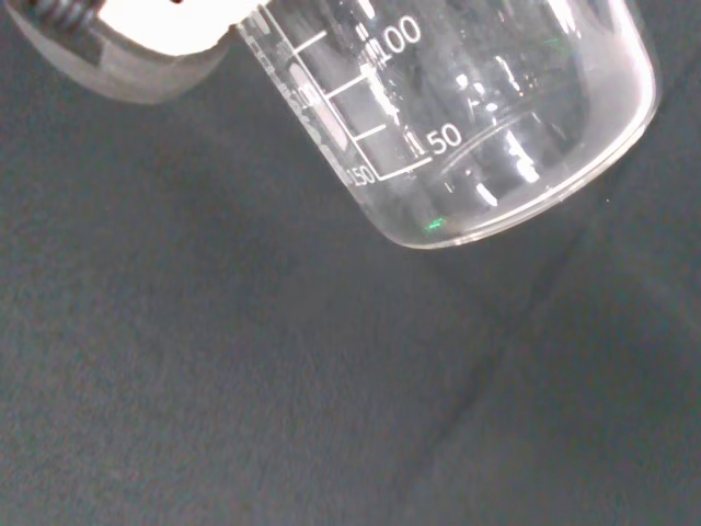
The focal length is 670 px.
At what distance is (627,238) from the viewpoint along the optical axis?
34.6 cm

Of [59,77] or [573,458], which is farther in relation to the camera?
[573,458]

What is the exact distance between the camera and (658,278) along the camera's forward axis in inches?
14.10

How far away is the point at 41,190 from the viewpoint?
0.809ft

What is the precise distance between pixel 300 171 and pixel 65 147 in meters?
0.089

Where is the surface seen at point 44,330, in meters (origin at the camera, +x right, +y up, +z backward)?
(-0.117, -0.025, -0.255)

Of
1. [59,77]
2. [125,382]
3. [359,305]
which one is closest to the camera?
[59,77]

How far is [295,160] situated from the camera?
0.278 metres

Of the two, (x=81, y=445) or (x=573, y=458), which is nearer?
(x=81, y=445)

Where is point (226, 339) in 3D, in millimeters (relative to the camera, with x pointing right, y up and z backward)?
(-53, -32, -281)

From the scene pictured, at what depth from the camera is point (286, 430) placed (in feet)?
0.978

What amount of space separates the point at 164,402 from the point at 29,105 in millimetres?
125

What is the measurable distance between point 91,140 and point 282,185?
0.074 meters

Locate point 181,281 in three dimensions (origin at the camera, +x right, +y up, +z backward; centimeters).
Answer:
(-6.9, -0.7, -27.0)

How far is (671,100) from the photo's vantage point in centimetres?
33.9

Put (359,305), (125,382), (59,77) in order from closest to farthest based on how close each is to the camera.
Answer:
(59,77) < (125,382) < (359,305)

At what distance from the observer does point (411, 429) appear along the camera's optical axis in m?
0.321

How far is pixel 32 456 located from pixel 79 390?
1.20 inches

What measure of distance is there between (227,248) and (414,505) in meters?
0.159

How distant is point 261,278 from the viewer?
0.281m

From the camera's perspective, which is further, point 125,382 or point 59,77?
point 125,382

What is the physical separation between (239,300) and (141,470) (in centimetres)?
8.0

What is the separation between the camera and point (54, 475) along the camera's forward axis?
266 millimetres
